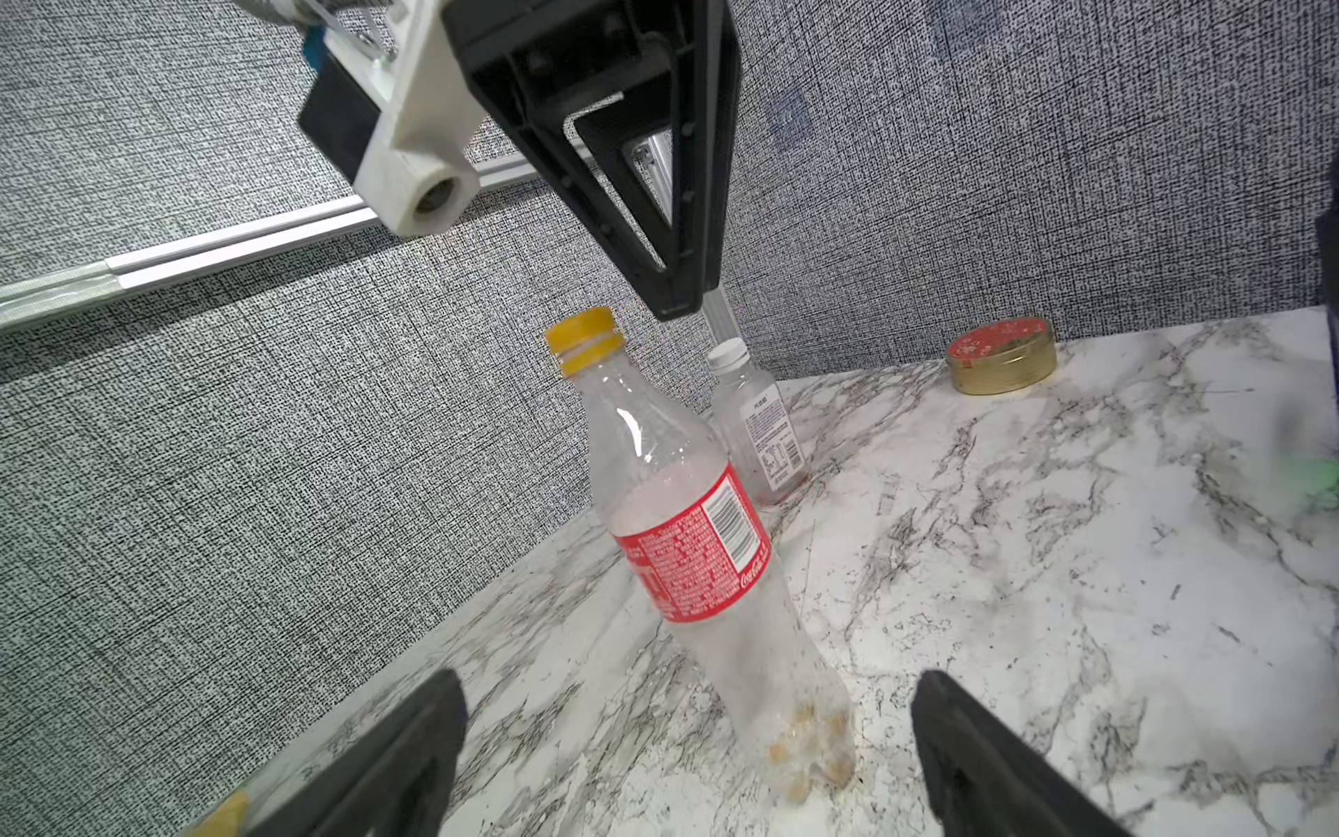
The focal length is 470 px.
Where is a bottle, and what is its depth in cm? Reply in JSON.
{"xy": [676, 513], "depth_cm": 17.9}
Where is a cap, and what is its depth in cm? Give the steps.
Position in the image: (588, 338)
Opposite edges: (555, 354), (616, 322)
Apparent size = √((616 - 555)² + (354 - 322)²) = 69 px
Real size ≈ 2.8 cm
Depth = focal length · real size / apparent size = 470 · 2.8 / 69 = 19.1 cm
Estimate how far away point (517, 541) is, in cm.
70.2
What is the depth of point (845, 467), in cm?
48.6
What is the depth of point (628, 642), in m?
0.401
